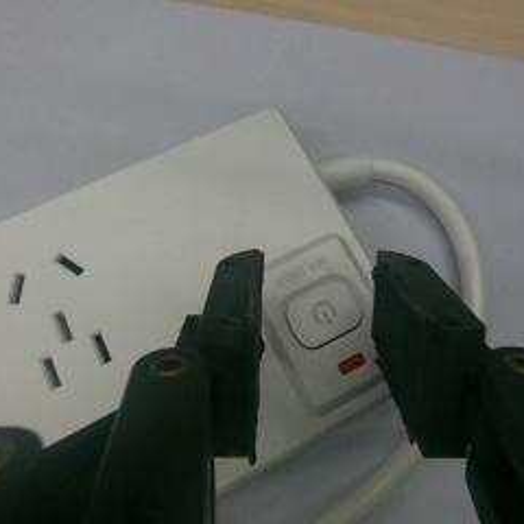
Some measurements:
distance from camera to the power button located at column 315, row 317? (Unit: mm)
The power button located at column 315, row 317 appears at a camera distance of 115 mm.

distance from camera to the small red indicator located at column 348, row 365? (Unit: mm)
The small red indicator located at column 348, row 365 appears at a camera distance of 112 mm.

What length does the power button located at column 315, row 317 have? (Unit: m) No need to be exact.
The longest side of the power button located at column 315, row 317 is approximately 0.02 m.

